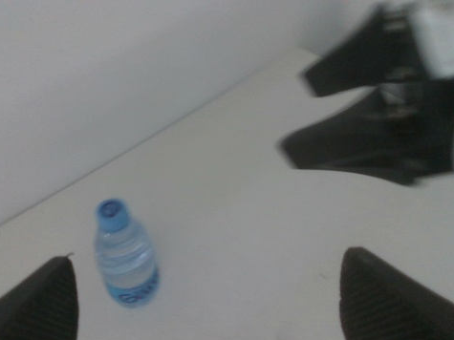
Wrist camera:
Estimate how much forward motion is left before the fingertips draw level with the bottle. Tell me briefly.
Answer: Looks like 10.7 inches.
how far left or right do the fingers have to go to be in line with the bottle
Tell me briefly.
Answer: I'd say 2.9 inches to the left.
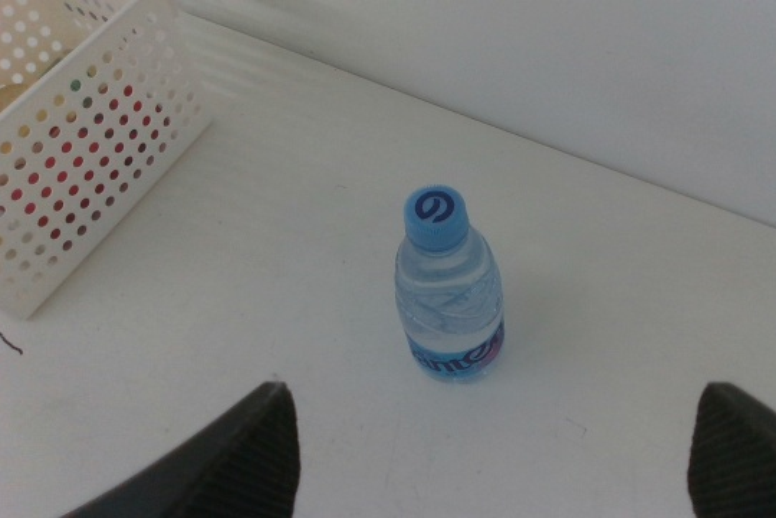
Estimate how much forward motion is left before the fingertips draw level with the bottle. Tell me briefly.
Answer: Looks like 8.5 inches.
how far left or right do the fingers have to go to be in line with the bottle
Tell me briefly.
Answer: I'd say 0.5 inches to the left.
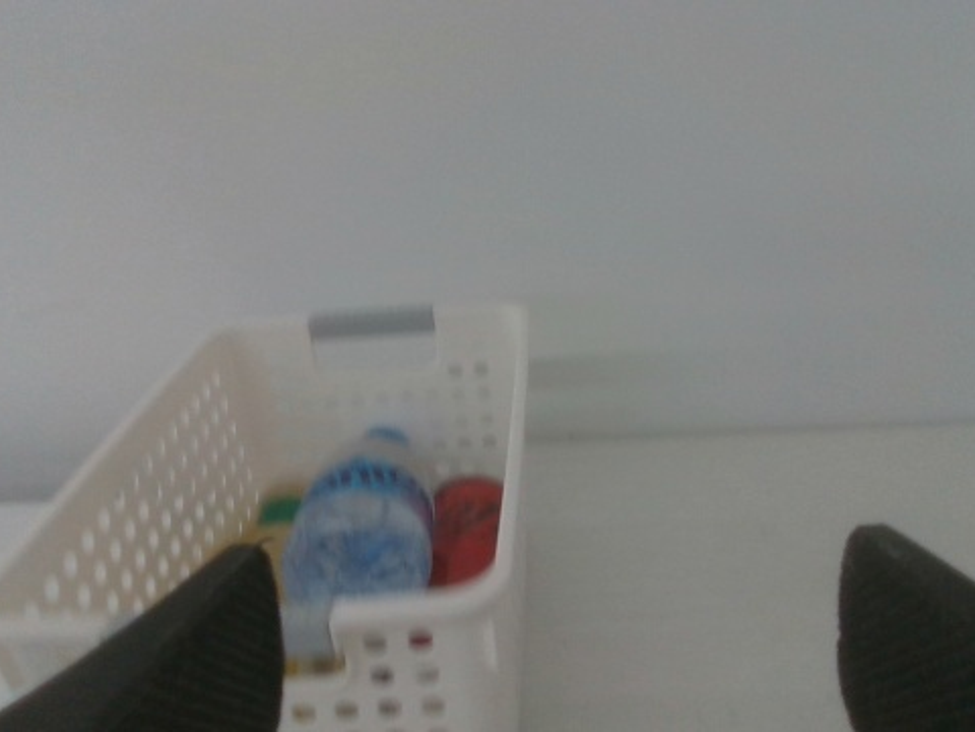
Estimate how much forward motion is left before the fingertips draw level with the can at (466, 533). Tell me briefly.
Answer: Looks like 12.0 inches.
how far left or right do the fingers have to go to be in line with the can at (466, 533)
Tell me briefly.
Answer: I'd say 1.4 inches to the left.
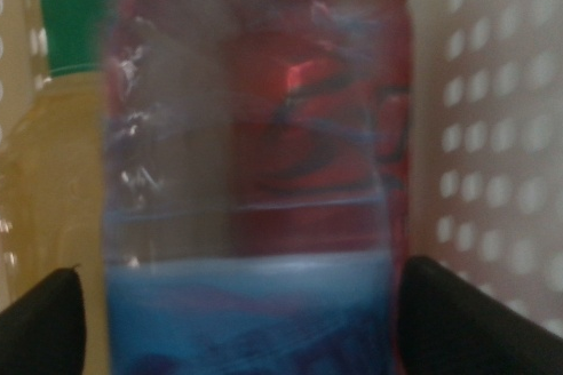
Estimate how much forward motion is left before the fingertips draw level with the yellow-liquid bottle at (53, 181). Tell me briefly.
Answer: Looks like 2.2 inches.
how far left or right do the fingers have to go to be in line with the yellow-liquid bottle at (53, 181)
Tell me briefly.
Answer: I'd say 2.4 inches to the left.
